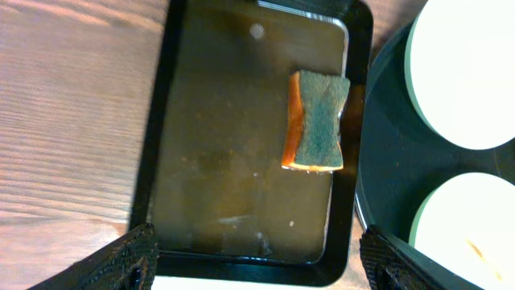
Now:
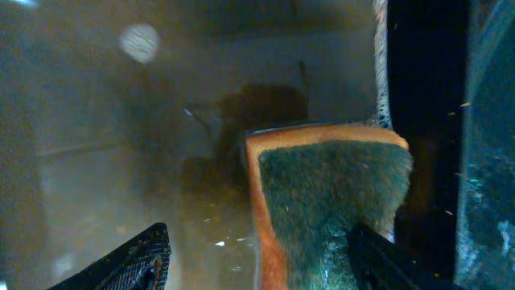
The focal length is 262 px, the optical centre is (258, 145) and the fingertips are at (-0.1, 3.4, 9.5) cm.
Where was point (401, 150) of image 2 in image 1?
[345, 86]
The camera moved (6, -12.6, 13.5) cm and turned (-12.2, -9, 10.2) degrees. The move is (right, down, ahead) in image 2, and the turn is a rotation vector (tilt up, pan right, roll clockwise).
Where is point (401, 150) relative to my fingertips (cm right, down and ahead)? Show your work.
In image 1: (345, 86)
Lens distortion: small
With the camera's turn undone = (345, 86) rotated by (12.2, 9, -10.2) degrees = (384, -4)
Shift in y = -4 - 150 = -154 px
Pixels from centre = -4 - 145 = -149 px
Depth = (focal length * move down - pixels from centre * move ahead) / shift = (262 * (-12.6) - (-149) * 13.5) / (-154) = (-3301.2 - (-2011.5)) / (-154) = -1289.7 / (-154) = 8.4 cm
Right of the camera = (x - centre x) * depth / focal length = (401 - 258) * 8.4 / 262 = 4.6 cm
Down from the camera = (y - centre y) * depth / focal length = (150 - 145) * 8.4 / 262 = 0.2 cm
From the fingertips = (right, down, depth) - fingertips = (4.6, 0.2, 8.4) - (-0.1, 3.4, 9.5) = (4.7, -3.2, -1.1) cm
Would the fingertips close on that exact spot? no
